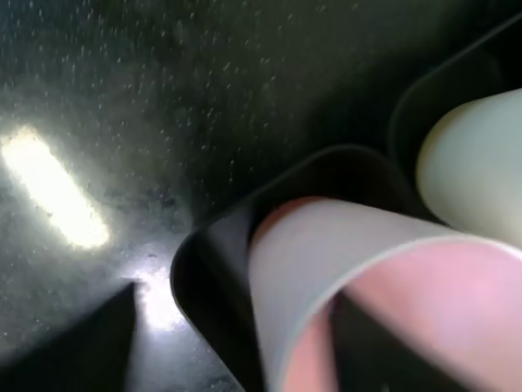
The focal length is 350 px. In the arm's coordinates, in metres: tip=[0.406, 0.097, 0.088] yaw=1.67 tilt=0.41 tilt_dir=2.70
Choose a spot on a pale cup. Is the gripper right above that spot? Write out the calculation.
Pale cup: pixel (507, 154)
Where the gripper would land: (195, 259)
Offset right in the image ≈ 0.088 m
Offset up in the image ≈ 0.048 m
Image right, in the arm's axes = (cos(yaw), sin(yaw)) = (cos(1.67), sin(1.67)) = (-0.099, 0.995)
Image up, in the arm's axes = (-sin(yaw), cos(yaw)) = (-0.995, -0.099)
Move = offset right * image right + offset up * image up = 0.088 * (-0.099, 0.995) + 0.048 * (-0.995, -0.099) = (-0.056, 0.083) m
New position = tip + move = (0.406, 0.097) + (-0.056, 0.083) = (0.350, 0.180) m
Length of the move = sqrt((-0.056)^2 + 0.083^2) = 0.100 m
Lined up (within 0.02 m)? 0.100 >= 0.02, so no
